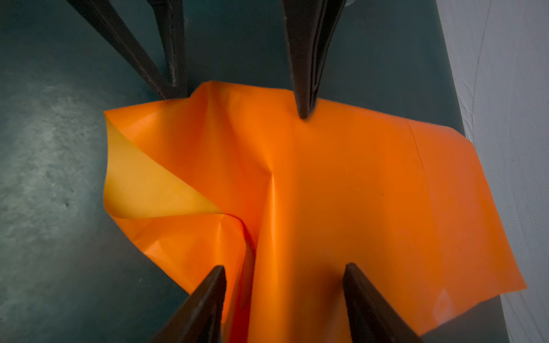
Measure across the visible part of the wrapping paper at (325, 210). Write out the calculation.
Actual size ≈ 31.4 cm
Endpoints: (109, 213), (496, 209)
Size in pixels = sqrt((496 - 109)^2 + (213 - 209)^2) = 387 px
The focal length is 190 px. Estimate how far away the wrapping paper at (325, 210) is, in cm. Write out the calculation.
Depth = focal length * actual size / size in pixels = 190 * 31.4 / 387 = 15.4 cm
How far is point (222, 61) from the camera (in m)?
0.19
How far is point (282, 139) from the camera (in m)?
0.10
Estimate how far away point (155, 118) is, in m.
0.12
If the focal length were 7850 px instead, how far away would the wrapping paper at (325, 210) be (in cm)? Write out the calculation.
Depth = focal length * actual size / size in pixels = 7850 * 31.4 / 387 = 636.9 cm
